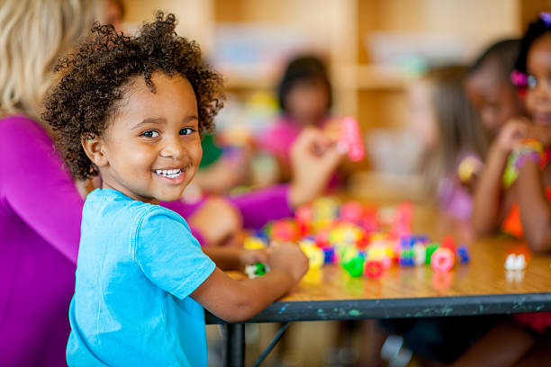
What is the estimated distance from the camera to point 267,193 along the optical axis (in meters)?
1.73

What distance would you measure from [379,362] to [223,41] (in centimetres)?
229

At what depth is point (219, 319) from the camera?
0.91m

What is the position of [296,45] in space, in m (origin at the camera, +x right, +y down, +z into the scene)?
(0.13, -0.82, 3.56)

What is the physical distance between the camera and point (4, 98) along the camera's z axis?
1.15 m

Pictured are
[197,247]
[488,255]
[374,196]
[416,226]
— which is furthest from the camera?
[374,196]

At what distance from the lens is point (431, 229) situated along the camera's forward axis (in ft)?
5.28

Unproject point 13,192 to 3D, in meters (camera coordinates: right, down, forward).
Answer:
(-0.44, 0.01, 1.01)

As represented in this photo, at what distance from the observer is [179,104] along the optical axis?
0.92m

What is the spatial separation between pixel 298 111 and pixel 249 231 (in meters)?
1.42

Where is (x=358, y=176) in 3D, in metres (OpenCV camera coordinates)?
(0.47, -0.04, 3.36)

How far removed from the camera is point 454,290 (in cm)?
100

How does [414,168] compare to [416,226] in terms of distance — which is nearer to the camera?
[416,226]

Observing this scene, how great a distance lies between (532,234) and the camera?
128cm

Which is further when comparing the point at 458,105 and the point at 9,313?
the point at 458,105

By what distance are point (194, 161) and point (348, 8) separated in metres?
2.77

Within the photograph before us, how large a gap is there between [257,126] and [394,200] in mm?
1313

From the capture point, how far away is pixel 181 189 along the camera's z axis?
3.10ft

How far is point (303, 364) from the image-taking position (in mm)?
2395

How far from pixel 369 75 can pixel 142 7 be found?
57.7 inches

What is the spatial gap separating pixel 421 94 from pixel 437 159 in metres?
0.29

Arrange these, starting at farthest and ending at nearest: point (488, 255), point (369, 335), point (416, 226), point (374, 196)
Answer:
point (374, 196)
point (369, 335)
point (416, 226)
point (488, 255)

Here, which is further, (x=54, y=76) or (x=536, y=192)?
(x=536, y=192)
